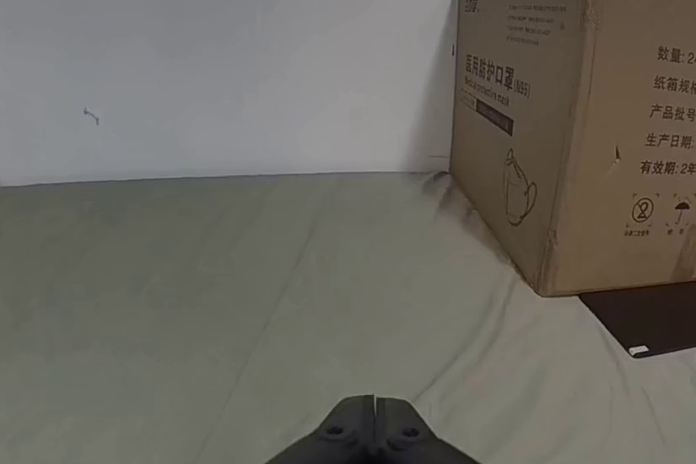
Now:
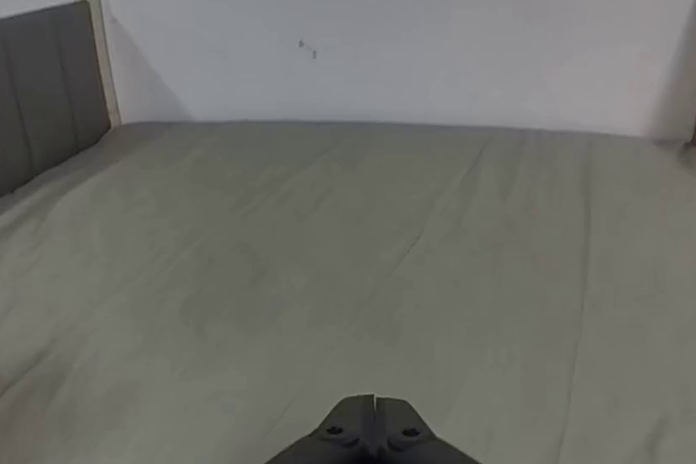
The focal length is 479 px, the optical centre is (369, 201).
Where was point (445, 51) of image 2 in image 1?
[209, 109]
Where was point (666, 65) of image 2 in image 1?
[416, 104]
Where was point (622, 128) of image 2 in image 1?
[378, 165]
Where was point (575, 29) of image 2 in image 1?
[325, 80]
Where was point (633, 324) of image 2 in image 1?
[307, 341]
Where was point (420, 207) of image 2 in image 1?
[160, 254]
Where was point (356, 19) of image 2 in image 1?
[130, 86]
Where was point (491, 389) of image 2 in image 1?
[168, 396]
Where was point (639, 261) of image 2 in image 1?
[336, 287]
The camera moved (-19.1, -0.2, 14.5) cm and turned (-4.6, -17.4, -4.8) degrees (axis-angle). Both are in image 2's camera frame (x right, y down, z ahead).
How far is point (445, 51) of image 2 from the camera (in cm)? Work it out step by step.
Same point in image 1: (209, 109)
Lens distortion: too large to triangulate
Depth ≈ 103.0 cm
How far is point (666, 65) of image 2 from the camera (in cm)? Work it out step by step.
Same point in image 1: (416, 104)
Lens distortion: too large to triangulate
Depth ≈ 93.7 cm
